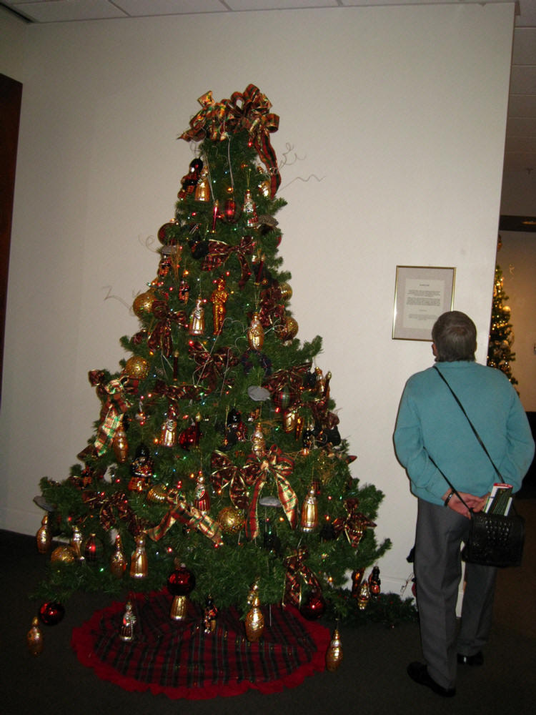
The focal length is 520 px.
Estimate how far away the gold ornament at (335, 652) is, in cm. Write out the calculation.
Edge pixels: (338, 627), (329, 671)
Actual span: about 19.0 cm
Apparent span = sqrt((338 - 329)^2 + (671 - 627)^2) = 45 px
Depth = focal length * actual span / apparent span = 520 * 19.0 / 45 = 219.6 cm
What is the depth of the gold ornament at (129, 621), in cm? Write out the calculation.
Edge pixels: (130, 601), (124, 641)
Actual span: about 18.3 cm
Apparent span = sqrt((130 - 124)^2 + (641 - 601)^2) = 40 px
Depth = focal length * actual span / apparent span = 520 * 18.3 / 40 = 237.9 cm
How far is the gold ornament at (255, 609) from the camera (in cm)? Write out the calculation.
Edge pixels: (254, 583), (254, 642)
Actual span: about 23.7 cm
Apparent span = 642 - 583 = 59 px
Depth = focal length * actual span / apparent span = 520 * 23.7 / 59 = 208.9 cm
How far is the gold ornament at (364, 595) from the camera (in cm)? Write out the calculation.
Edge pixels: (367, 581), (360, 610)
Actual span: about 15.8 cm
Apparent span = sqrt((367 - 360)^2 + (610 - 581)^2) = 30 px
Depth = focal length * actual span / apparent span = 520 * 15.8 / 30 = 273.9 cm
